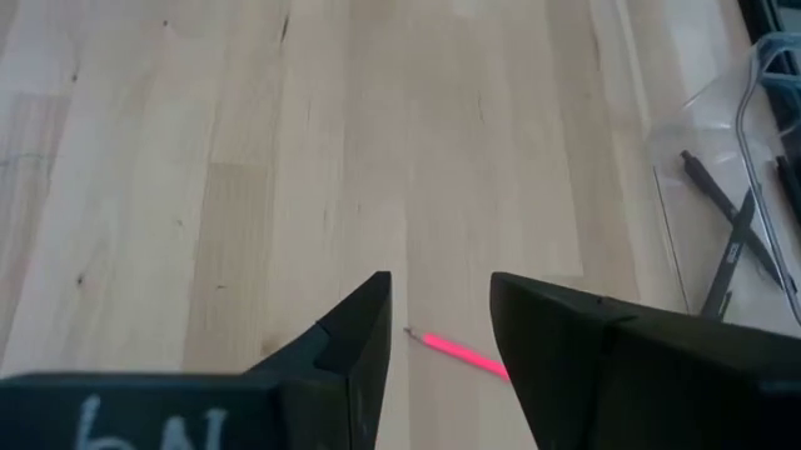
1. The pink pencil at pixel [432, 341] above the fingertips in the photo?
no
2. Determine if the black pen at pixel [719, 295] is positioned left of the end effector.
no
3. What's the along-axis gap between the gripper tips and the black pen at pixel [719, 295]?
20.1 centimeters
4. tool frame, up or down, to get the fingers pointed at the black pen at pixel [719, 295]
down
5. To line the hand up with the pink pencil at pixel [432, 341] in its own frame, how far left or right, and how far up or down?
right 1.3 centimeters and down 11.8 centimeters
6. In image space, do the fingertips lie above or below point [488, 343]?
above
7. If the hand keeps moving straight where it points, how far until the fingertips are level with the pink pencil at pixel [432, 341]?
13.9 centimeters
